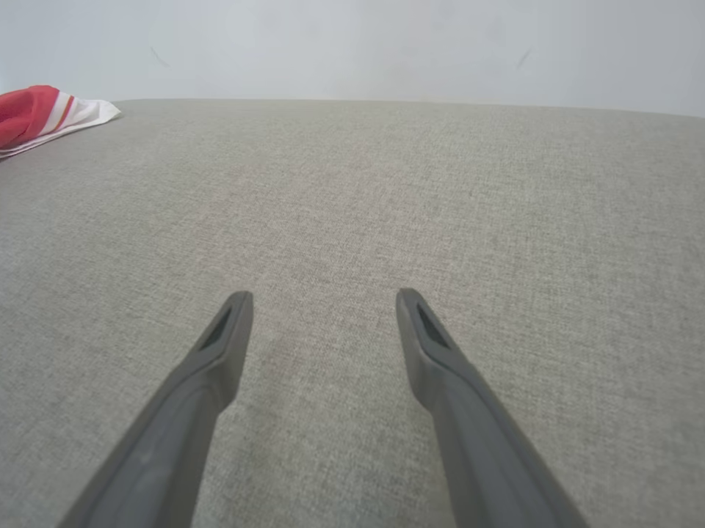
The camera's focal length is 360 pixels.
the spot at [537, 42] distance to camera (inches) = 16.1
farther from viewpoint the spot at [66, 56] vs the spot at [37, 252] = spot at [66, 56]
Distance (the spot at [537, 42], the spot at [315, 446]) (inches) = 18.7
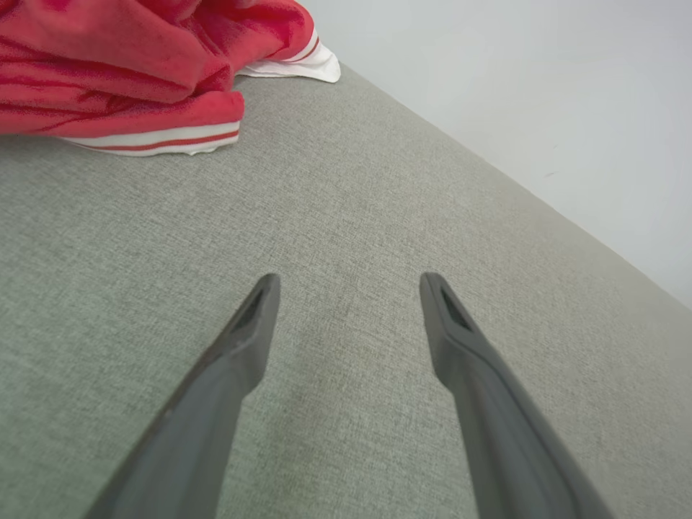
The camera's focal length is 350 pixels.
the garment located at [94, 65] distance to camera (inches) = 5.1
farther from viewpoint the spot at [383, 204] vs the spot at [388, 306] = spot at [383, 204]
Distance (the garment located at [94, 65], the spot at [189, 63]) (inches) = 1.3
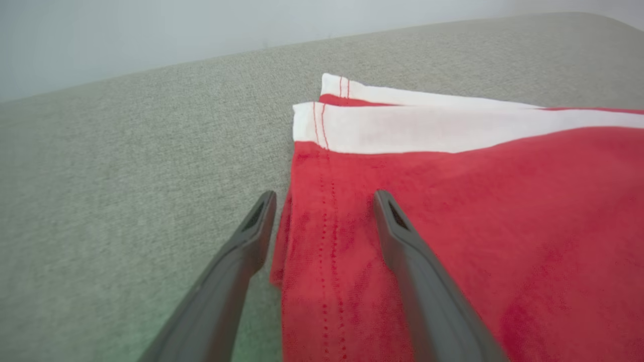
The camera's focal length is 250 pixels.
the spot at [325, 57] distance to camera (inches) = 6.8
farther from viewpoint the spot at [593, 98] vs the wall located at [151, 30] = wall located at [151, 30]
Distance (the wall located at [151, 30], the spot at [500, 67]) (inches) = 14.6
